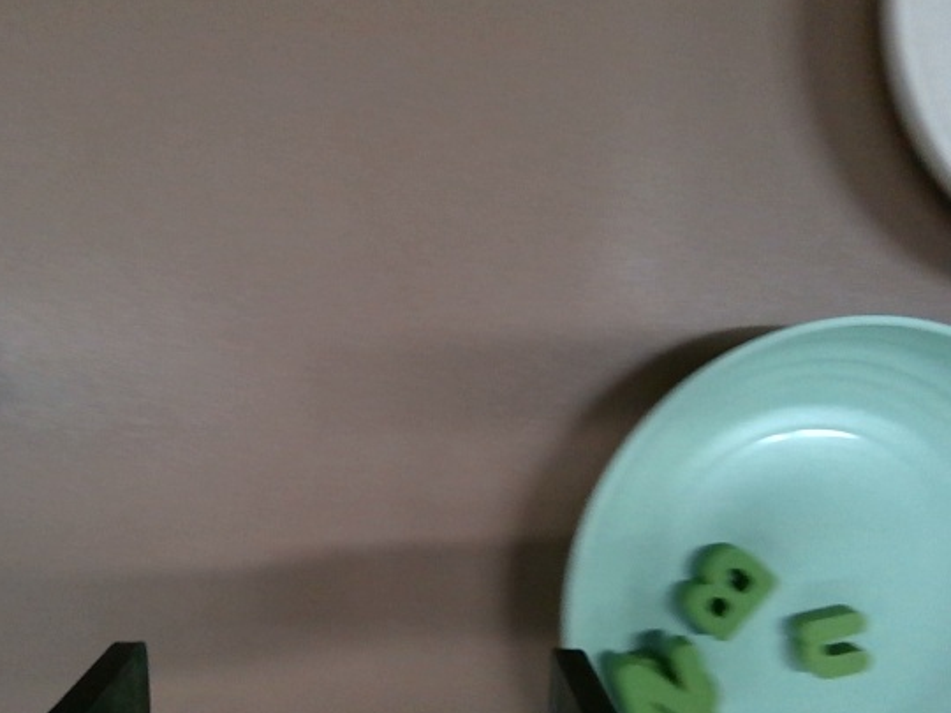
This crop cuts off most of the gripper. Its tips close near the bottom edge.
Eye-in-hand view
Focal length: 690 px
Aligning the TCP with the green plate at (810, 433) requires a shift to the right.
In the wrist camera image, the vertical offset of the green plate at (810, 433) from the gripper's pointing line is 2 inches up.
